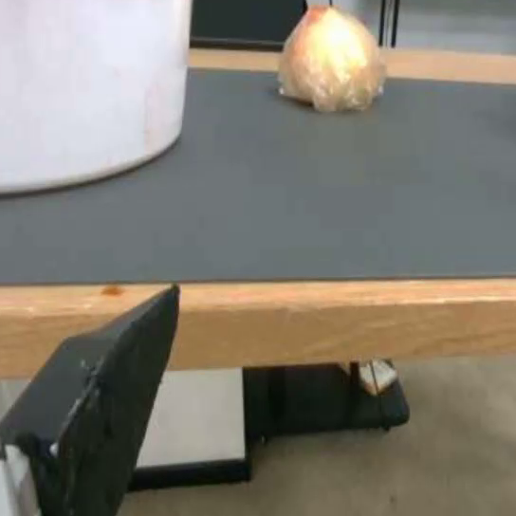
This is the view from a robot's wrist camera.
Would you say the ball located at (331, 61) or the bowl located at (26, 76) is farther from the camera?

The farther one is the ball.

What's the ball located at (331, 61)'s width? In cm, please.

Just about 9.3 centimeters.

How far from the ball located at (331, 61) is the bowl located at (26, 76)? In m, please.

That's roughly 0.236 meters.

